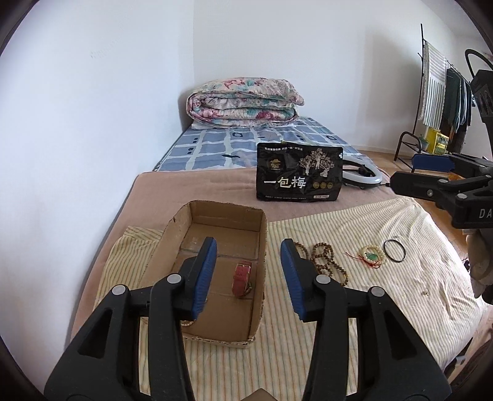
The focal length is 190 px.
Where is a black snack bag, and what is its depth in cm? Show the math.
Pixel: (299, 177)
Opposite edges: (298, 201), (300, 143)
Size in pixels = sqrt((300 - 298)^2 + (201 - 143)^2) = 58 px
Real size ≈ 15.3 cm
Depth = focal length * real size / size in pixels = 190 * 15.3 / 58 = 50.1 cm
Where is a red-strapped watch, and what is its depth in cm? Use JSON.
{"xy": [242, 274], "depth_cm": 25.9}
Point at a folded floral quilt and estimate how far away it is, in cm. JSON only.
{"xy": [243, 101], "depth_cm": 108.0}
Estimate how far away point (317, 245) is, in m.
0.367
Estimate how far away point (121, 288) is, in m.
0.067
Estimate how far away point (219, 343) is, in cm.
17.2
